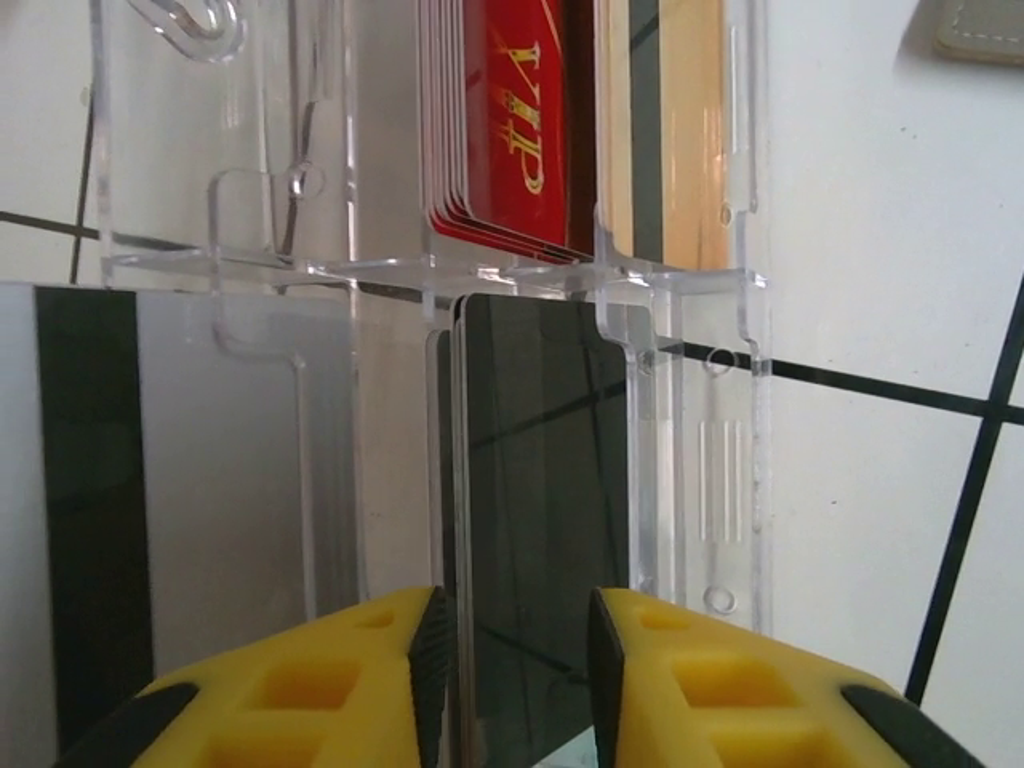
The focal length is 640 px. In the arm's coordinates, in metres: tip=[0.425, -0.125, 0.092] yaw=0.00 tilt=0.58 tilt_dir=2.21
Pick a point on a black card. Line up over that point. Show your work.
Black card: at (536, 480)
Going straight down, the gripper lands at: (564, 573)
Offset right in the picture ≈ -0.004 m
Offset up in the picture ≈ 0.017 m
Picture right, in the arm's axes = (cos(yaw), sin(yaw)) = (cos(0.00), sin(0.00)) = (1.000, 0.000)
Picture up, in the arm's axes = (-sin(yaw), cos(yaw)) = (0.000, 1.000)
Move = offset right × picture right + offset up × picture up = -0.004 × (1.000, 0.000) + 0.017 × (0.000, 1.000) = (-0.004, 0.017) m
New position = tip + move = (0.425, -0.125) + (-0.004, 0.017) = (0.421, -0.108) m
Distance to move = √((-0.004)² + 0.017²) = 0.017 m
Already lined up (within 0.02 m)? 0.017 < 0.02, so yes
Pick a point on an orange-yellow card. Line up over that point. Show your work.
Orange-yellow card: at (692, 128)
Going straight down, the gripper lands at: (564, 573)
Offset right in the picture ≈ 0.020 m
Offset up in the picture ≈ 0.090 m
Picture right, in the arm's axes = (cos(yaw), sin(yaw)) = (cos(0.00), sin(0.00)) = (1.000, 0.000)
Picture up, in the arm's axes = (-sin(yaw), cos(yaw)) = (0.000, 1.000)
Move = offset right × picture right + offset up × picture up = 0.020 × (1.000, 0.000) + 0.090 × (0.000, 1.000) = (0.020, 0.090) m
New position = tip + move = (0.425, -0.125) + (0.020, 0.090) = (0.445, -0.035) m
Distance to move = √(0.020² + 0.090²) = 0.092 m
Already lined up (within 0.02 m)? 0.092 ≥ 0.02, so no
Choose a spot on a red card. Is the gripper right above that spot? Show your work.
Red card: at (520, 128)
Going straight down, the gripper lands at: (564, 573)
Offset right in the picture ≈ -0.006 m
Offset up in the picture ≈ 0.080 m
Picture right, in the arm's axes = (cos(yaw), sin(yaw)) = (cos(0.00), sin(0.00)) = (1.000, 0.000)
Picture up, in the arm's axes = (-sin(yaw), cos(yaw)) = (0.000, 1.000)
Move = offset right × picture right + offset up × picture up = -0.006 × (1.000, 0.000) + 0.080 × (0.000, 1.000) = (-0.006, 0.080) m
New position = tip + move = (0.425, -0.125) + (-0.006, 0.080) = (0.419, -0.045) m
Distance to move = √((-0.006)² + 0.080²) = 0.080 m
Lined up (within 0.02 m)? 0.080 ≥ 0.02, so no
